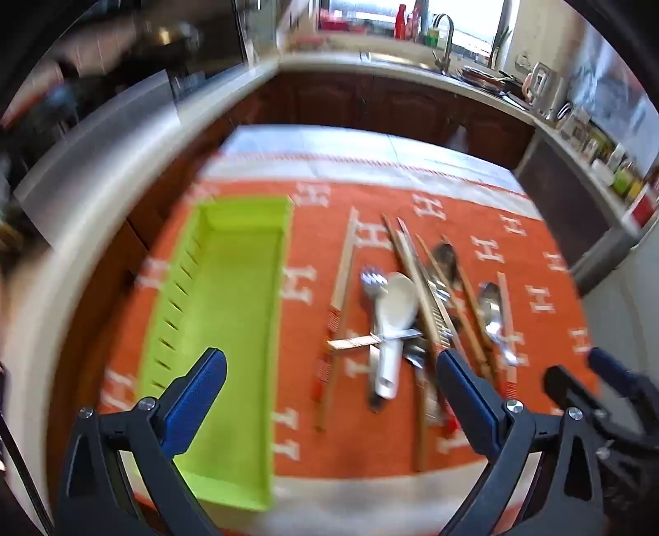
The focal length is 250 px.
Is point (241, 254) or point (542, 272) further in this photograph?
point (542, 272)

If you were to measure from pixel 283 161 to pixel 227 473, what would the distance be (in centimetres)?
46.4

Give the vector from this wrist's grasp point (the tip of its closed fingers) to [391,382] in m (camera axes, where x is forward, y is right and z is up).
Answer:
(0.076, 0.057, -0.056)

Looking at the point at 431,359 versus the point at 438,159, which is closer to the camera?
the point at 431,359

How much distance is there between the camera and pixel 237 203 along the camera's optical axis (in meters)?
0.286

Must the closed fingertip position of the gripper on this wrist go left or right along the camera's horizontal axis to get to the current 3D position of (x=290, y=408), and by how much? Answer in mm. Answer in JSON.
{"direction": "left", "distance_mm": 31}

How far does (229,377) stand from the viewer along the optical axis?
0.661 ft

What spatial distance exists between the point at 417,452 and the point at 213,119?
646 mm

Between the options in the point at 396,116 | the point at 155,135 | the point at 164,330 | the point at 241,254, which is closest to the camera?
the point at 164,330

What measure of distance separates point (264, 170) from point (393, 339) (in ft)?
1.144

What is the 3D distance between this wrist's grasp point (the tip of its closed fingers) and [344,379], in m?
0.098

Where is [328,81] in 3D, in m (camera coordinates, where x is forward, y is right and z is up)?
(0.735, 0.002, 0.743)

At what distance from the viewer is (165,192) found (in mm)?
362

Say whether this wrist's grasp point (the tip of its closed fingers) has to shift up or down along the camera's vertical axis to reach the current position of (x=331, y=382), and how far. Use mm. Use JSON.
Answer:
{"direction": "down", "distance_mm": 54}

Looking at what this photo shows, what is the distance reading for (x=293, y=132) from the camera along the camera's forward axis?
1.703 ft

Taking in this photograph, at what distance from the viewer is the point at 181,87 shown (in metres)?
0.436

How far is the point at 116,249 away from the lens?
261 mm

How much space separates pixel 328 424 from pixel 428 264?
21.3 cm

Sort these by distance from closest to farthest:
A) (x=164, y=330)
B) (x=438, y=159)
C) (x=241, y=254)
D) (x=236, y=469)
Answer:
(x=236, y=469)
(x=164, y=330)
(x=241, y=254)
(x=438, y=159)

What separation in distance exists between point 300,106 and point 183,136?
2.173 feet

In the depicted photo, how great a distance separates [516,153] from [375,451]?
4.262 ft

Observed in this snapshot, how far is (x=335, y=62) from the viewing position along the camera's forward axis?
0.669 metres

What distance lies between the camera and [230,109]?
20.62 inches

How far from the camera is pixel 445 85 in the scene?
0.684 meters

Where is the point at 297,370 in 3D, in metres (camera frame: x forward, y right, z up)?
(0.214, -0.027, -0.079)

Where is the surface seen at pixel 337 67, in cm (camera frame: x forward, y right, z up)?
(68.5, 3.4, 77.9)

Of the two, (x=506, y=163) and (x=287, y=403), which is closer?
(x=287, y=403)
